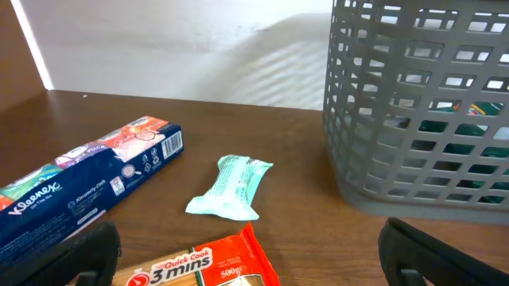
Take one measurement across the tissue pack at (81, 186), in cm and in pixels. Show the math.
Physical size: about 8.6 cm
Edges: (62, 155), (99, 216)
Size in the image = sqrt((99 - 62)^2 + (216 - 155)^2) = 71 px
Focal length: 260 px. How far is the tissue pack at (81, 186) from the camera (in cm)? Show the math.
Depth = focal length * physical size / size in the image = 260 * 8.6 / 71 = 31.5 cm
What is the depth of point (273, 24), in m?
0.518
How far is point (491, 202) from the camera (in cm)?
29.8
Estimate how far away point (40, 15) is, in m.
0.546
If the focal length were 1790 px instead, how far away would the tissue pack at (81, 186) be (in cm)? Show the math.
Depth = focal length * physical size / size in the image = 1790 * 8.6 / 71 = 216.8 cm
